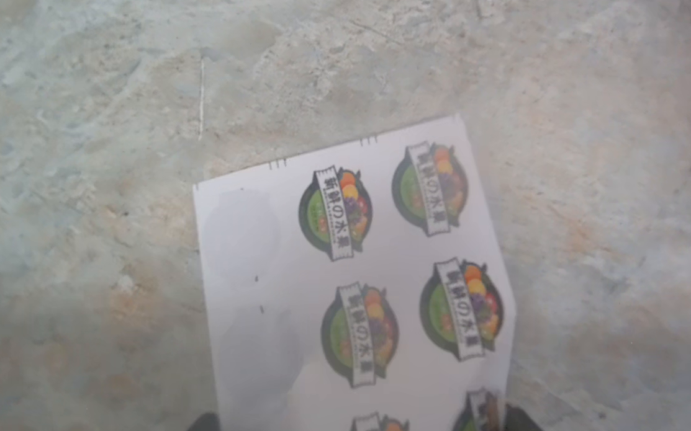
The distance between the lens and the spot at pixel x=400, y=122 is 0.111 m.
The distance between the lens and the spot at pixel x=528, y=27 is 0.114 m.
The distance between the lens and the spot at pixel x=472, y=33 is 0.115 m.
